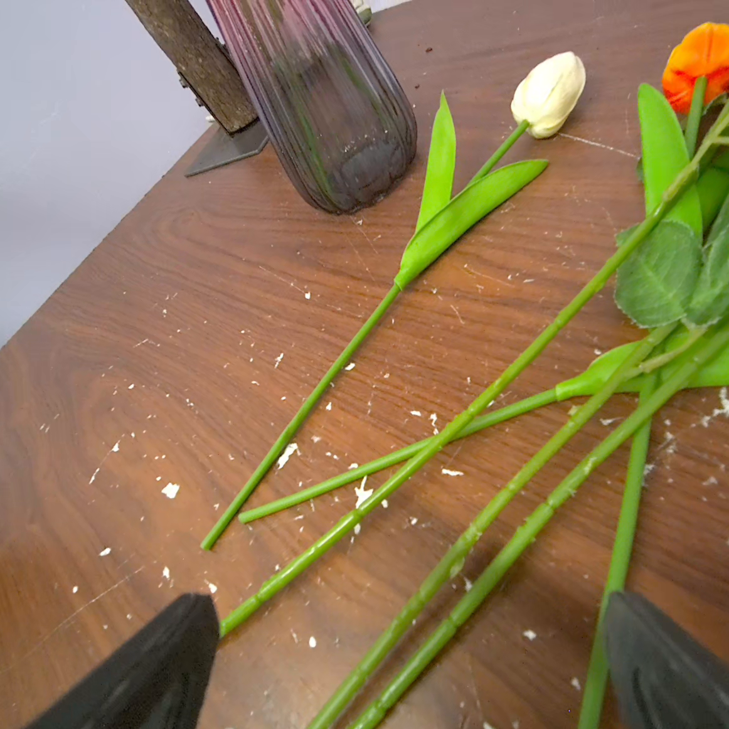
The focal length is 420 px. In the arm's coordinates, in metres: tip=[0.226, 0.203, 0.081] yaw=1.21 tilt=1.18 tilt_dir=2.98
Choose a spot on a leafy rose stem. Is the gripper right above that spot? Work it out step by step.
Leafy rose stem: pixel (574, 482)
Spot straight below the gripper: (478, 659)
Gap right in the image: about 0.044 m
Gap up in the image: about 0.048 m
Image right, in the arm's axes = (cos(yaw), sin(yaw)) = (cos(1.21), sin(1.21)) = (0.353, 0.936)
Image up, in the arm's axes = (-sin(yaw), cos(yaw)) = (-0.936, 0.353)
Move = gap right * image right + gap up * image up = 0.044 * (0.353, 0.936) + 0.048 * (-0.936, 0.353) = (-0.029, 0.058) m
Target = tip + move = (0.226, 0.203) + (-0.029, 0.058) = (0.197, 0.261) m
Length of the move = sqrt((-0.029)^2 + 0.058^2) = 0.065 m
Lined up (within 0.02 m)? 0.065 >= 0.02, so no
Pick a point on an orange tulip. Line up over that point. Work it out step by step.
Orange tulip: pixel (708, 53)
Spot straight below the gripper: (478, 659)
Gap right in the image: about 0.151 m
Gap up in the image: about 0.218 m
Image right, in the arm's axes = (cos(yaw), sin(yaw)) = (cos(1.21), sin(1.21)) = (0.353, 0.936)
Image up, in the arm's axes = (-sin(yaw), cos(yaw)) = (-0.936, 0.353)
Move = gap right * image right + gap up * image up = 0.151 * (0.353, 0.936) + 0.218 * (-0.936, 0.353) = (-0.151, 0.218) m
Target = tip + move = (0.226, 0.203) + (-0.151, 0.218) = (0.075, 0.421) m
Length of the move = sqrt((-0.151)^2 + 0.218^2) = 0.265 m
Lined up before moving (within 0.02 m)? 0.265 >= 0.02, so no
